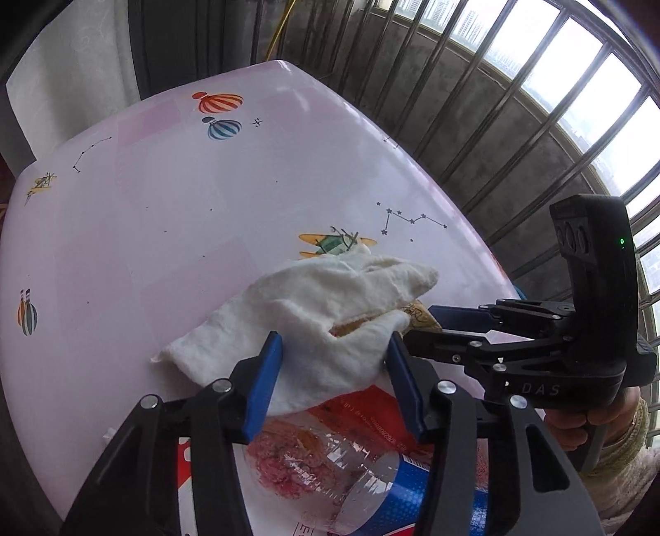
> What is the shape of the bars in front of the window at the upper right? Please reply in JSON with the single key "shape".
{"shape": "long and thin"}
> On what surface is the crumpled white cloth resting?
The crumpled white cloth is resting on a pale table decorated with printed pictures.
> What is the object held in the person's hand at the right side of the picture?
A black hand-held gripper device
> Is the rag near column 322, row 305 out past 6 cm from the camera? Yes or no?
Yes.
> Farther one, the point near column 417, row 316 or the table near column 124, row 231?
table
